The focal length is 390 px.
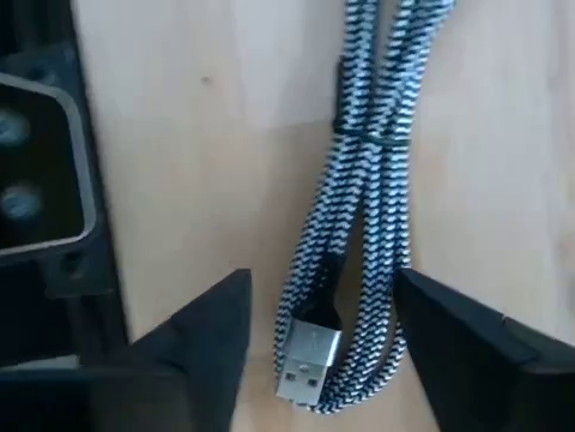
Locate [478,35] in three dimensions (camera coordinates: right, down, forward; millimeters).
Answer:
(49, -46, 98)

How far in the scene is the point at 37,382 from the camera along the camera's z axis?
35mm

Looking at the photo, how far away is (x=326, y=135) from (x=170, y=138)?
46 millimetres

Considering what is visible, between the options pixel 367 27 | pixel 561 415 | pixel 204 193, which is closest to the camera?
pixel 561 415

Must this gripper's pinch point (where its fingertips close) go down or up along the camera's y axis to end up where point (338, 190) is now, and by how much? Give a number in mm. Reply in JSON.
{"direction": "up", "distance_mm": 25}

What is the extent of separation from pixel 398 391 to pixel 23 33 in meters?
0.152

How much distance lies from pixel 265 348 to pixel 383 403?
3.8cm

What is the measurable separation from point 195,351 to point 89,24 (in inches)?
4.13

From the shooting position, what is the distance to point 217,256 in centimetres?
11.7

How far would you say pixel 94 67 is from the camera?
117 mm

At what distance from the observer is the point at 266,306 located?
0.382 feet

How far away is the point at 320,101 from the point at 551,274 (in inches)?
3.02

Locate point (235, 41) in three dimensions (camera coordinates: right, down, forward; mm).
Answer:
(-15, -49, 109)

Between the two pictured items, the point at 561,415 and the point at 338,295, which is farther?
the point at 338,295

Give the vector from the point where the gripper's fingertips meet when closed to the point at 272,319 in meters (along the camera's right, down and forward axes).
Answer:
(-0.017, 0.012, 0.008)

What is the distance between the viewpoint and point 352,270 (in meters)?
0.107

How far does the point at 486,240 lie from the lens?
0.103m

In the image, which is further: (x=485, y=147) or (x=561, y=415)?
(x=485, y=147)

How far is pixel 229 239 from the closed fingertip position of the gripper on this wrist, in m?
0.033

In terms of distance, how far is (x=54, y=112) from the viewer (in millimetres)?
109

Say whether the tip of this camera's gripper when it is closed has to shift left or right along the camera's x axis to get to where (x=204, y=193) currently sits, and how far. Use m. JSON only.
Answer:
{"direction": "left", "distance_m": 0.037}

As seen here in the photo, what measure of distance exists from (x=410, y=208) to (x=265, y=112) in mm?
48

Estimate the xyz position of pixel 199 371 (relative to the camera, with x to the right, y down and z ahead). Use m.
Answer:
(-0.014, 0.025, 0.063)

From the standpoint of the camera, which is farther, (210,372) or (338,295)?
(338,295)

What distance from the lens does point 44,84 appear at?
4.50 inches

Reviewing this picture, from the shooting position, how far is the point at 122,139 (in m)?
0.119

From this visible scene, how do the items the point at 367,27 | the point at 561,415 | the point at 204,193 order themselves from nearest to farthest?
the point at 561,415 → the point at 367,27 → the point at 204,193
